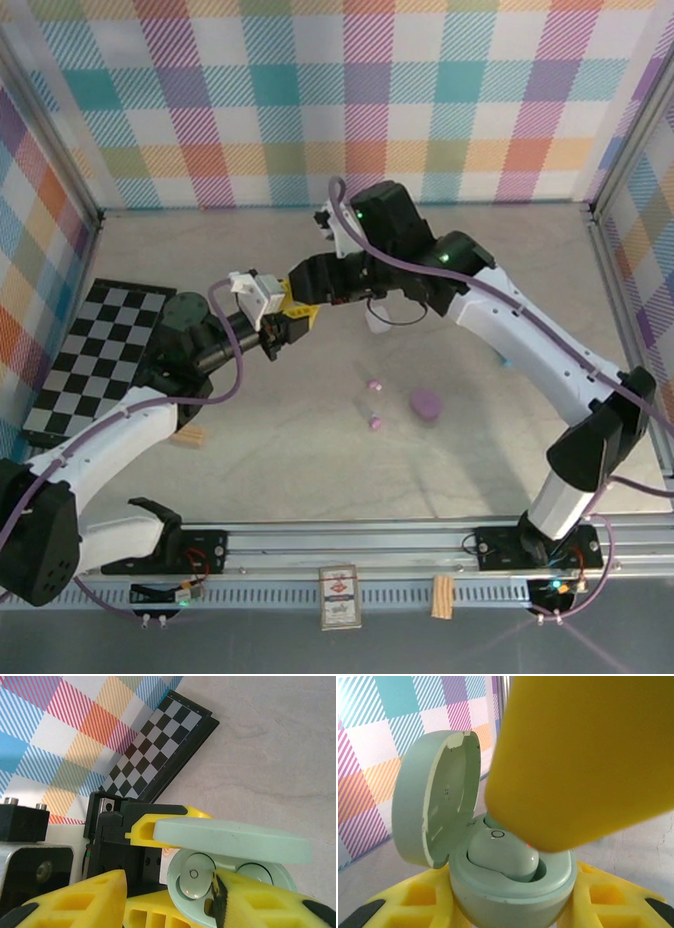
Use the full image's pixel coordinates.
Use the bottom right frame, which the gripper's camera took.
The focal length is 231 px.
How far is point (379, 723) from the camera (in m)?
0.493
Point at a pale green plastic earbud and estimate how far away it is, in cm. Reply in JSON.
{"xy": [504, 856], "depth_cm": 6.1}
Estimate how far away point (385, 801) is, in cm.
53.9
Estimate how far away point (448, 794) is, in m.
0.085
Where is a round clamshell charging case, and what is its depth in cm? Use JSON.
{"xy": [510, 899], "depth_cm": 5.4}
